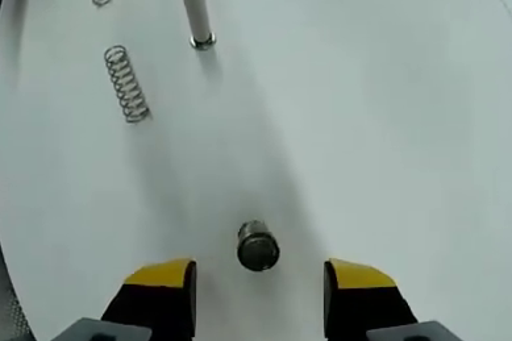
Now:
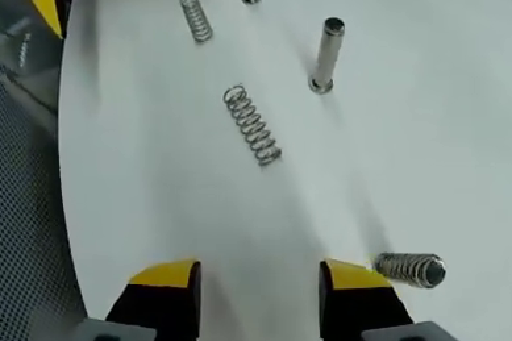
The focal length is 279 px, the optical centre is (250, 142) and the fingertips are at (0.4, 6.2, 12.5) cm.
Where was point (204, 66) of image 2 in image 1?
[100, 29]
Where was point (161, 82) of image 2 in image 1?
[63, 46]
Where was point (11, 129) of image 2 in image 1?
out of view
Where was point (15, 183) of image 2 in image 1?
out of view
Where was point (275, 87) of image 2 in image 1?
[160, 47]
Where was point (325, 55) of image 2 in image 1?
[191, 11]
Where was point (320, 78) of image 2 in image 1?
[198, 34]
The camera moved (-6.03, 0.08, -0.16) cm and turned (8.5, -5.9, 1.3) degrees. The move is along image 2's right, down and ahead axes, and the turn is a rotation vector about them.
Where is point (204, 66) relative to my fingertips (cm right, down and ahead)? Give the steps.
Same point in image 1: (100, 29)
Lens distortion: too large to triangulate
Depth: about 19.9 cm
Right of the camera: about -3.4 cm
Down from the camera: about -5.6 cm
From the fingertips = (right, down, depth) - fingertips = (-3.4, -5.6, 19.9) - (0.4, 6.2, 12.5) = (-3.8, -11.8, 7.4) cm
Would closing now pinch that exact spot? no
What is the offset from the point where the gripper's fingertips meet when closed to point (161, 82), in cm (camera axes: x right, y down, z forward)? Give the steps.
Same point in image 1: (63, 46)
Lens distortion: too large to triangulate
Depth: about 19.7 cm
Right of the camera: about -6.6 cm
Down from the camera: about -4.5 cm
From the fingertips = (right, down, depth) - fingertips = (-6.6, -4.5, 19.7) - (0.4, 6.2, 12.5) = (-7.0, -10.7, 7.2) cm
Would closing now pinch that exact spot? no
